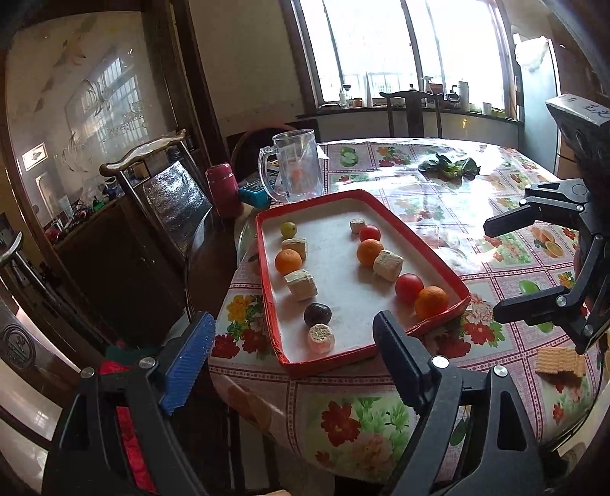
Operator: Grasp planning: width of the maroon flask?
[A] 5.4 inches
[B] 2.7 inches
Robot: [B]
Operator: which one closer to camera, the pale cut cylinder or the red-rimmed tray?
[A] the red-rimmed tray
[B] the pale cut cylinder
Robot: [B]
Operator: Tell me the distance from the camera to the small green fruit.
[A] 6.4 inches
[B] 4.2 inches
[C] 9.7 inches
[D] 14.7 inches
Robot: [D]
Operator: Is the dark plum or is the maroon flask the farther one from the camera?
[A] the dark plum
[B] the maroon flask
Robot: [B]
